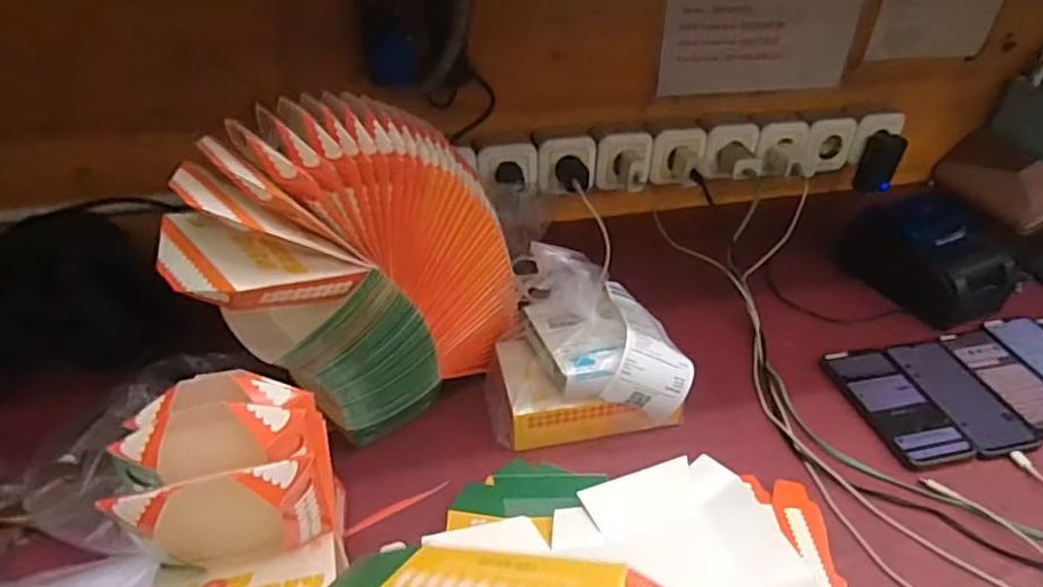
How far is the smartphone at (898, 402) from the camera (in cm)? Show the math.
Edges: (842, 352), (945, 464)
True size across the line of sight ≈ 16.4 cm
Size in the image = √((945 - 842)² + (464 - 352)²) = 152 px
Focal length ≈ 650 px
Distance from the camera = focal length · true size / size in the image = 650 · 16.4 / 152 = 70.1 cm
